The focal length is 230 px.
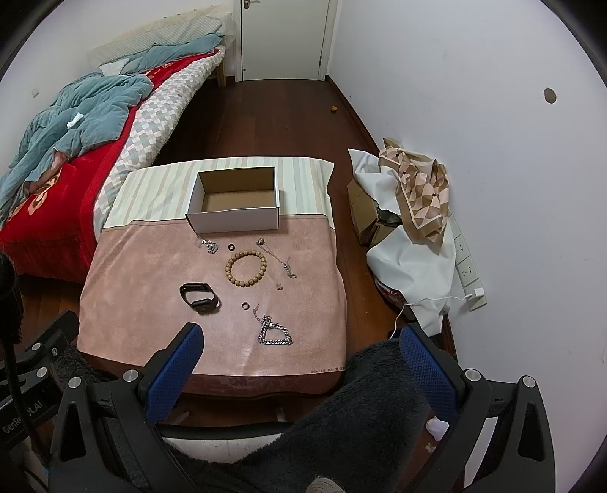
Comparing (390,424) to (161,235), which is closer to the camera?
(390,424)

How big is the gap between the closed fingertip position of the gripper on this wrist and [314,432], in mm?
255

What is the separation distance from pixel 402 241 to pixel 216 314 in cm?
70.6

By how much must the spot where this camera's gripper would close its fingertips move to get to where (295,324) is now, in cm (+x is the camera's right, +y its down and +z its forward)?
(-1.3, 8.1, 27.1)

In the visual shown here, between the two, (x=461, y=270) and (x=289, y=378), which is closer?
(x=289, y=378)

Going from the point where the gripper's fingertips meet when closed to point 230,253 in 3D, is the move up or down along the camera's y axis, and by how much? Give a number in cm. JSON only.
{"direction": "up", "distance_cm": 4.5}

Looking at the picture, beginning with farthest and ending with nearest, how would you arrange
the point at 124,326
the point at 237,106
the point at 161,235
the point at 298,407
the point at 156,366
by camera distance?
the point at 237,106 > the point at 298,407 > the point at 161,235 > the point at 124,326 > the point at 156,366

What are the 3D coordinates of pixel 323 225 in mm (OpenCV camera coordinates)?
(47, -70, 506)

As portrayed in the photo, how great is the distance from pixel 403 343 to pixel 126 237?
1.913ft

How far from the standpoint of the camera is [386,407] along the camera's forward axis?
0.27m

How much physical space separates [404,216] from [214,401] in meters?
0.99

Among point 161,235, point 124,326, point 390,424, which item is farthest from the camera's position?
point 161,235

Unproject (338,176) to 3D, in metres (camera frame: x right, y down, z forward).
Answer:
(0.202, -0.452, 1.241)

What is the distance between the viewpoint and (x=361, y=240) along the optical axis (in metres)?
0.99

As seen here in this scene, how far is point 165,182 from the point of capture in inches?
20.98

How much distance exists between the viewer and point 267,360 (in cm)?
36.5

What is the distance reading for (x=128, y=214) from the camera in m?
0.47

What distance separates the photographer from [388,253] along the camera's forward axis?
2.810 feet

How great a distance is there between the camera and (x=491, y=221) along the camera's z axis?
1.854 feet

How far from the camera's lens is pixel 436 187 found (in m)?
0.77

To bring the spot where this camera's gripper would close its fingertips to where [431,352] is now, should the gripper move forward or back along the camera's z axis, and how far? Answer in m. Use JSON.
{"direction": "back", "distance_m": 0.051}

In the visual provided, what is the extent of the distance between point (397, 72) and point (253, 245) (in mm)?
1186

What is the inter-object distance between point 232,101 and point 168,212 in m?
1.71

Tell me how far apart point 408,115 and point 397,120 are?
11.4cm

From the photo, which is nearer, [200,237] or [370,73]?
[200,237]

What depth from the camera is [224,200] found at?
1.684 ft

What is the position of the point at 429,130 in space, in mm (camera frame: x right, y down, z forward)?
(544, -545, 785)
